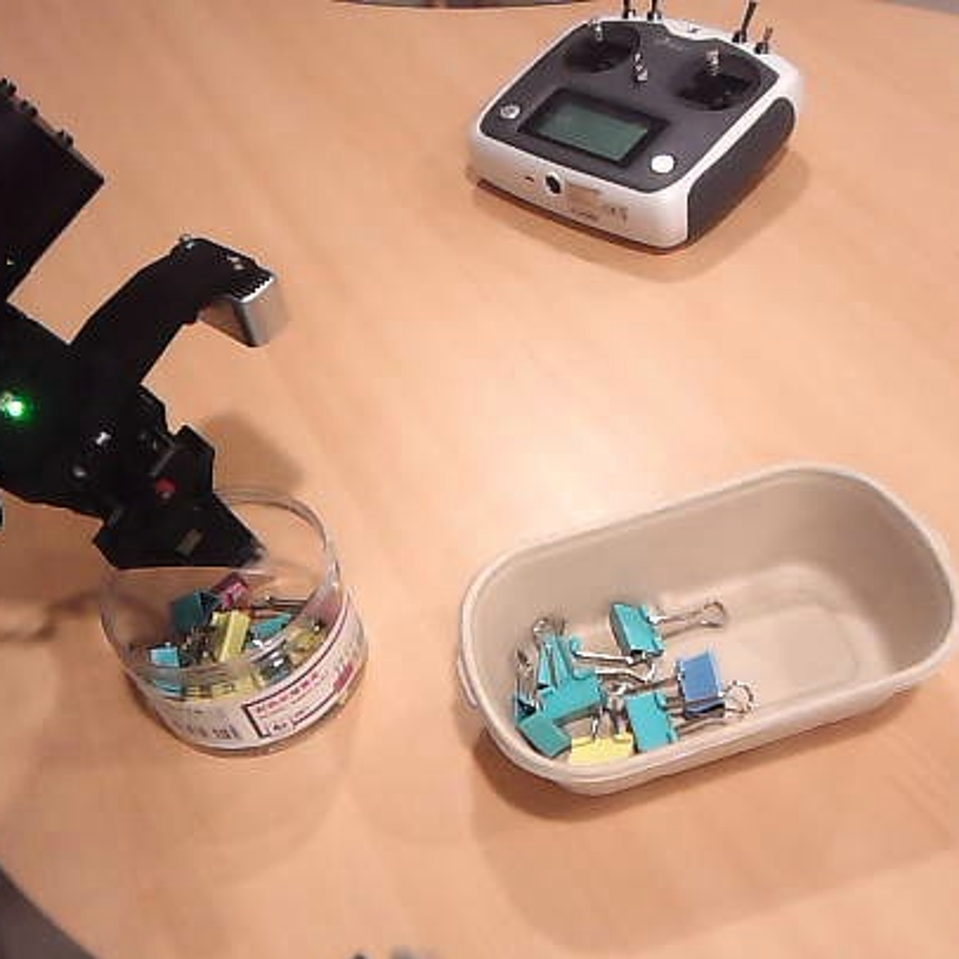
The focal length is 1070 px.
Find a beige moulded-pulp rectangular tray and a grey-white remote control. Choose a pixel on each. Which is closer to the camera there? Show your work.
Beige moulded-pulp rectangular tray: at (884, 591), depth ~ 44.6 cm
Grey-white remote control: at (641, 131), depth ~ 63.7 cm
Depths: 44.6 < 63.7
Closer to the camera: beige moulded-pulp rectangular tray
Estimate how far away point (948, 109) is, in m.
0.686
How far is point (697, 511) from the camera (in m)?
0.454
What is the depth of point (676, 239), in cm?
62.5
